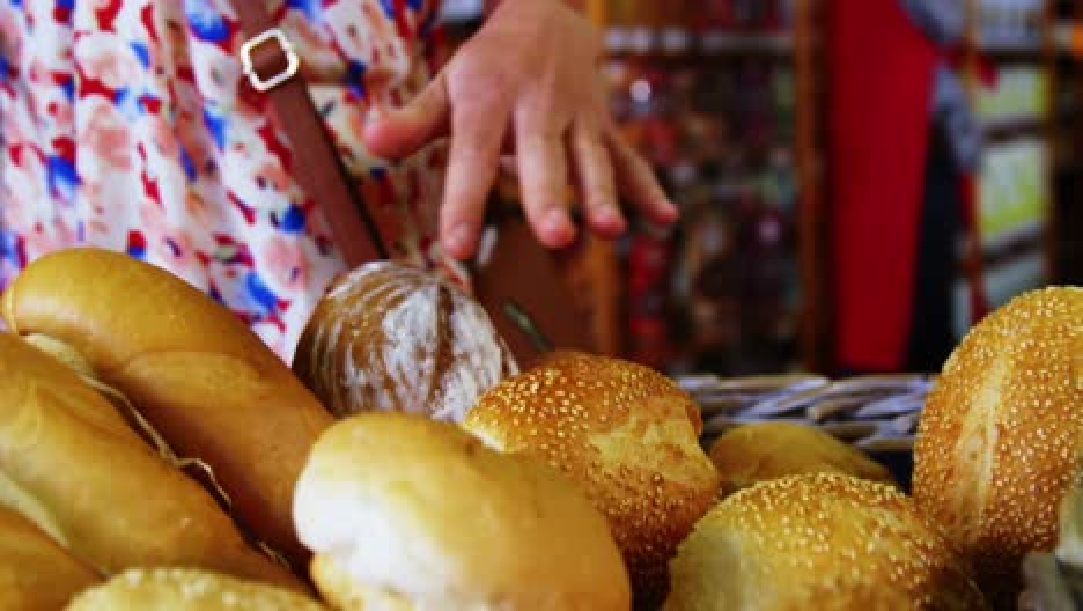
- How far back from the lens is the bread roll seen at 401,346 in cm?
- The depth is 93.4 cm.
